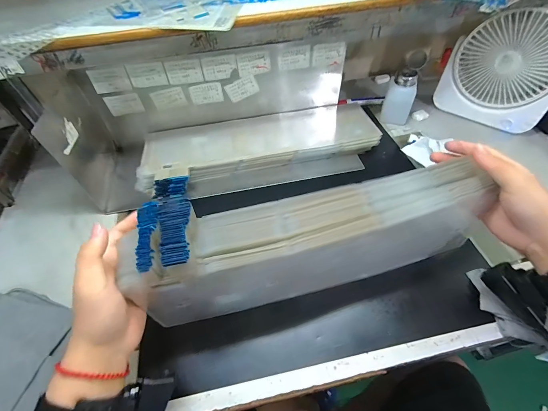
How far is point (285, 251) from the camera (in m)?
0.285
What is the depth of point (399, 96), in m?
0.558
